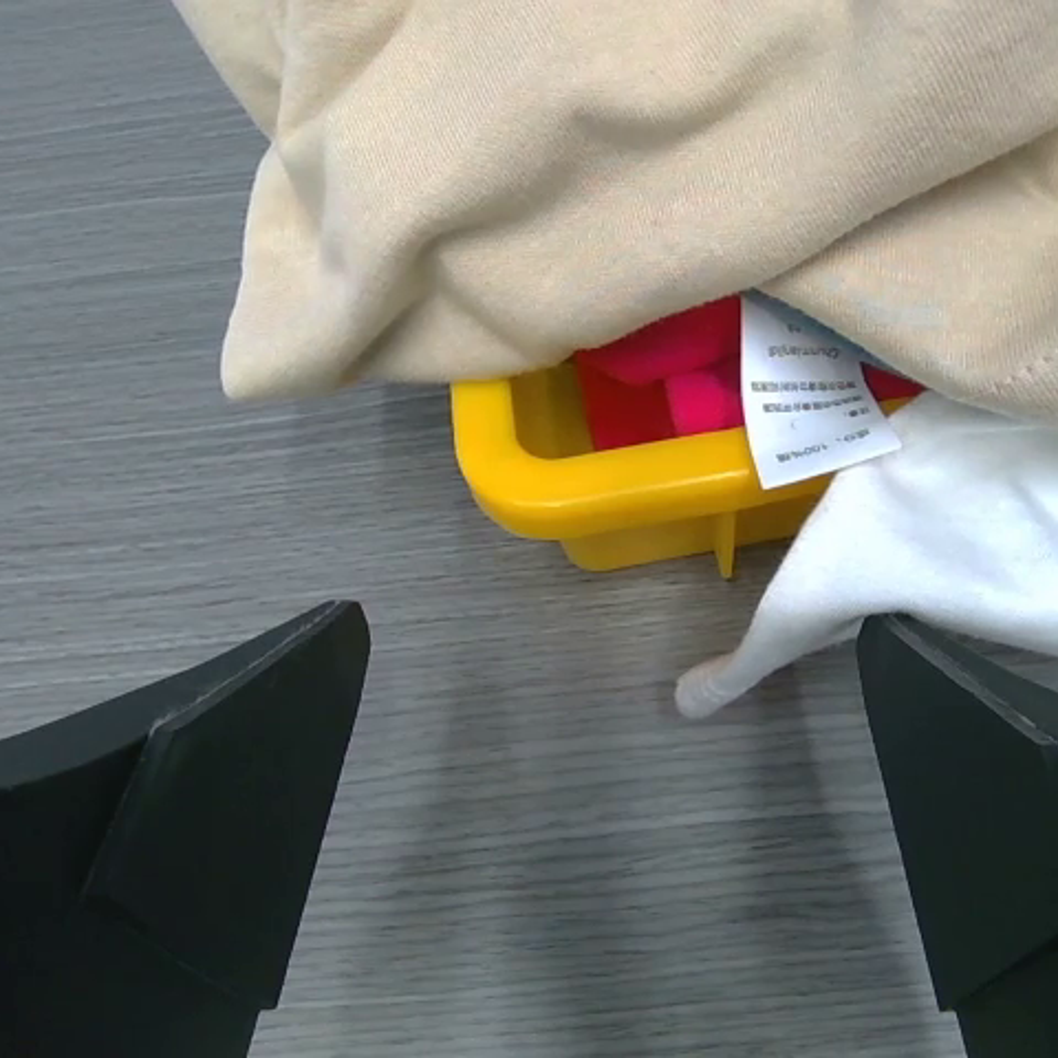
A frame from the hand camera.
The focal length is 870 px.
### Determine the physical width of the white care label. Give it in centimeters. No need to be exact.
2 cm

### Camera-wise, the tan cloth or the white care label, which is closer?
the tan cloth

